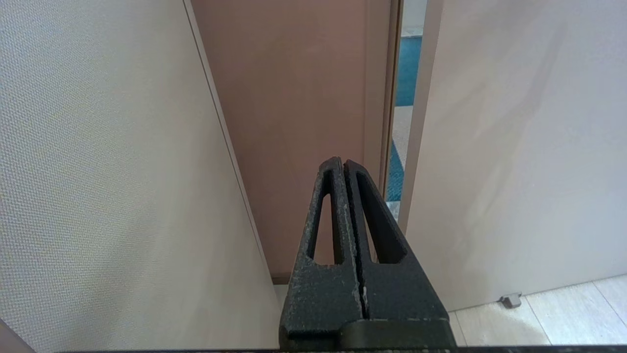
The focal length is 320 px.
<question>which of pixel [57, 182] and pixel [250, 197] does the camera see from farther away
Answer in a sentence.</question>
<answer>That would be pixel [250, 197].</answer>
<question>Which of pixel [86, 305] or pixel [530, 198] is the shorter distance from the camera? Answer in a sentence.</question>
<answer>The nearer one is pixel [86, 305].</answer>
<question>What distance separates pixel [200, 95] from the camera? Tell me briefly.</question>
<answer>0.583 m from the camera.</answer>
<question>need distance pixel [200, 95] to pixel [242, 268]
Answer in a sentence.</question>
<answer>They're about 0.379 m apart.</answer>
<question>How far away does pixel [242, 268] sit from the point where this was shot? Tell me briefly.</question>
<answer>Somewhere near 0.711 m.</answer>
<question>Tell me the distance from the viewpoint to pixel [334, 71]. Tell me briefly.</question>
<answer>Depth: 0.733 m.</answer>
<question>What's the spatial distance between pixel [86, 305] and pixel [530, 198]? Tell me briefly.</question>
<answer>Around 0.773 m.</answer>
<question>Pixel [57, 182] to pixel [334, 71], how far? Tell me briefly.</question>
<answer>About 0.597 m.</answer>
